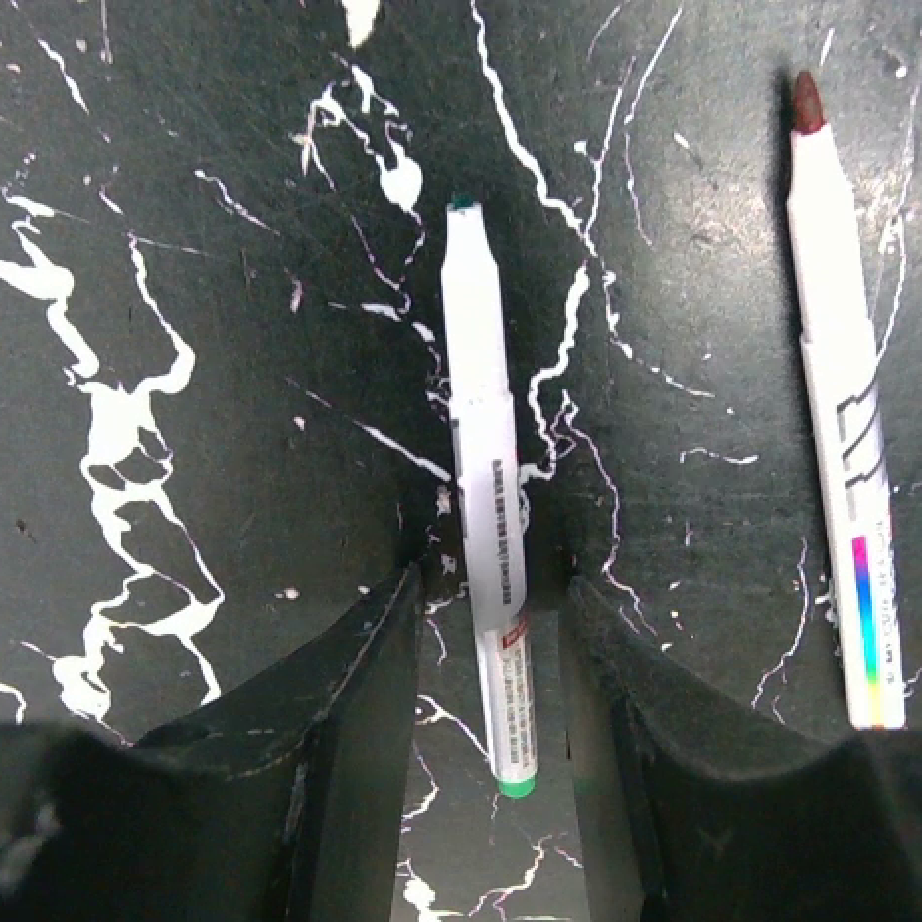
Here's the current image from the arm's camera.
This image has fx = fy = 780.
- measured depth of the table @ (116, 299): 11.6 centimeters.
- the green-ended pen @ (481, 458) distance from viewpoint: 12.2 centimeters.
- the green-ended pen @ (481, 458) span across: 1.0 centimeters.
